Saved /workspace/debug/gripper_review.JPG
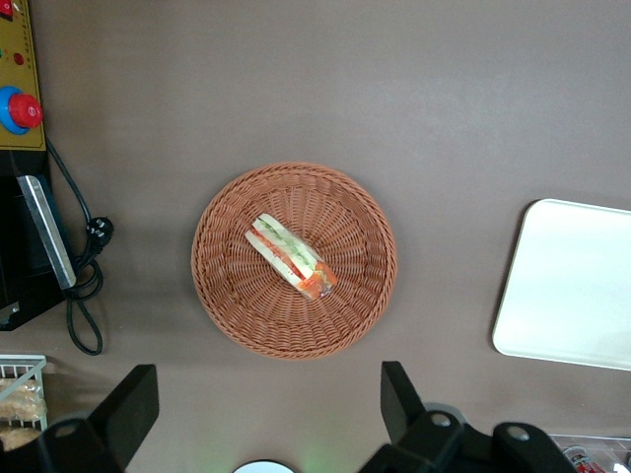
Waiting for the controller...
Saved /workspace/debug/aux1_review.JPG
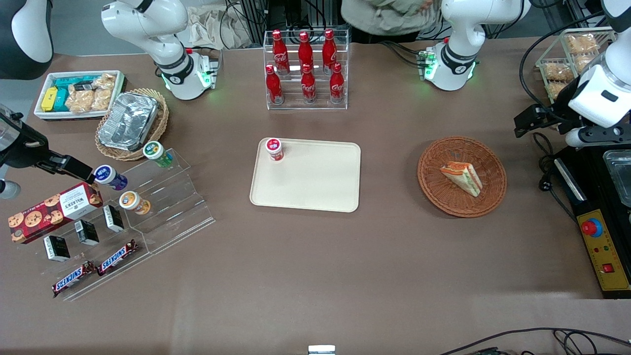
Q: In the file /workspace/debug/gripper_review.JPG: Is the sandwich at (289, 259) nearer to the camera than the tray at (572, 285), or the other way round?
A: the sandwich
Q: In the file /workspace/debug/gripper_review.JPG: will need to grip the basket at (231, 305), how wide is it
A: approx. 292 mm
